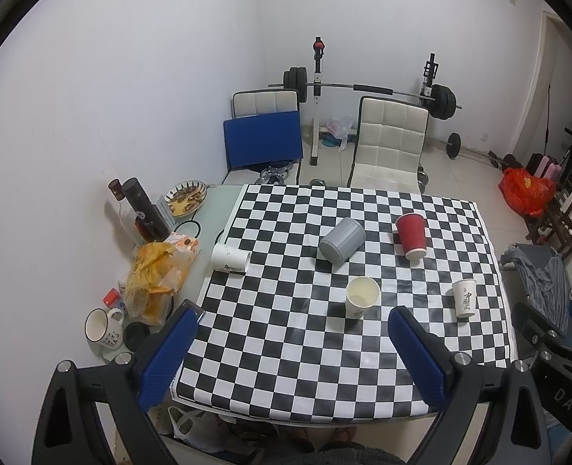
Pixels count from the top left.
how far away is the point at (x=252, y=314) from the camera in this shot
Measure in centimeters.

Approx. 55.5 centimeters.

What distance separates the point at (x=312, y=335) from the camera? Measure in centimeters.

Approx. 51.3 centimeters.

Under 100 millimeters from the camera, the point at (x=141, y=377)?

Yes.

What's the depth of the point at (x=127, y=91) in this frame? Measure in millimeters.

Approx. 525 millimeters.

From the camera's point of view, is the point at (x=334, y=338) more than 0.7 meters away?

No.

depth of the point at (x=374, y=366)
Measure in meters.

Approx. 0.451 meters.

